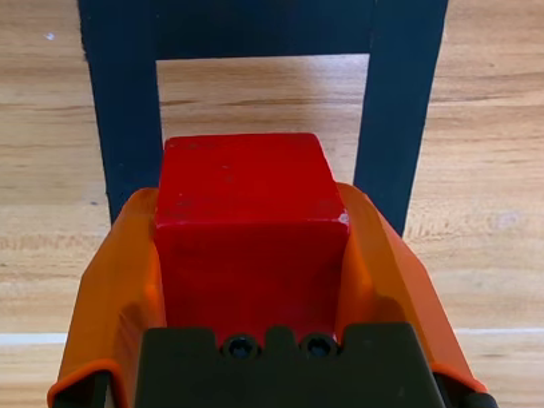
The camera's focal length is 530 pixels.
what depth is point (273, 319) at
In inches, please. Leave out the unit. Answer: 4.9
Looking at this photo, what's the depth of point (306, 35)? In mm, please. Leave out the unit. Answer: 150
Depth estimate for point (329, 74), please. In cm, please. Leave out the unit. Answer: 15.7
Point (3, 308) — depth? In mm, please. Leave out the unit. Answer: 194
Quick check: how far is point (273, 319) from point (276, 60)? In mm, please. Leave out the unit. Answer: 74
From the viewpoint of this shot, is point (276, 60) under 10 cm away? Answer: No.
